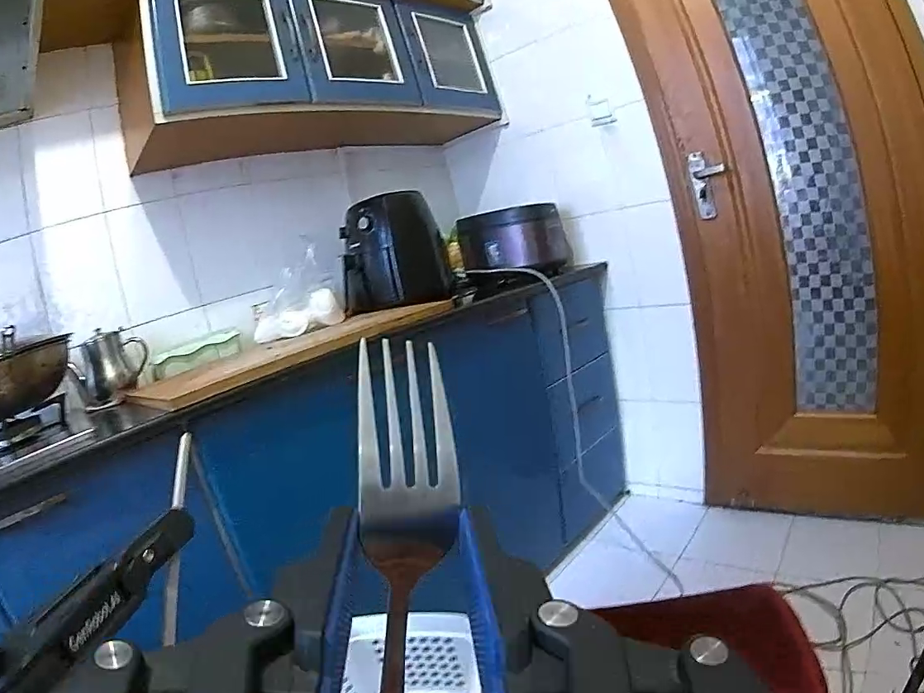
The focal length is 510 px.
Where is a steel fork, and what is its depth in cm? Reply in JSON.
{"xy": [409, 515], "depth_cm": 12.7}
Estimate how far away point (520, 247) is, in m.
1.331
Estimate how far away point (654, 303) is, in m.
1.345
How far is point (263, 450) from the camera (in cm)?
77.7
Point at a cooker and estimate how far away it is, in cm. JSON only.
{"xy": [513, 235], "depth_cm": 132.7}
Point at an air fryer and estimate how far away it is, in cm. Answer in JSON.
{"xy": [393, 251], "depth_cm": 115.5}
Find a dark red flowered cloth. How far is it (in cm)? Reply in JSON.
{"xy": [736, 628], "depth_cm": 32.7}
